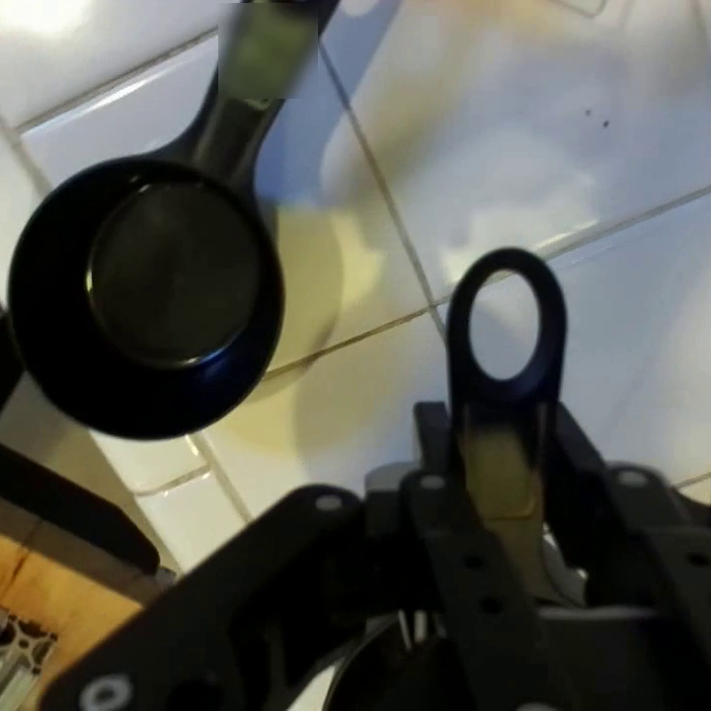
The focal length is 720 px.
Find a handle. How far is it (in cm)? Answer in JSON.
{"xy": [276, 28], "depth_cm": 18.5}
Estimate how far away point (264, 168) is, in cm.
23.3
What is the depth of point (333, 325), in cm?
25.6
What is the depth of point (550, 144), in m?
0.231
